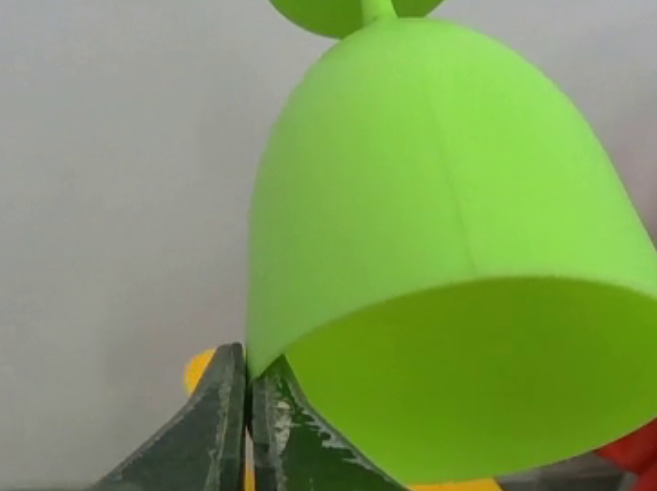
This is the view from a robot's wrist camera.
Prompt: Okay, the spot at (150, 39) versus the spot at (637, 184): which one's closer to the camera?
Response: spot at (150, 39)

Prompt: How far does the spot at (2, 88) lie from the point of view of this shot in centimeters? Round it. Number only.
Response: 50

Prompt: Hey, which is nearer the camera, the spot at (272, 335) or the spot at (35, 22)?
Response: spot at (272, 335)

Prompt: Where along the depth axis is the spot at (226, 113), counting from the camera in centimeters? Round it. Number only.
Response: 55

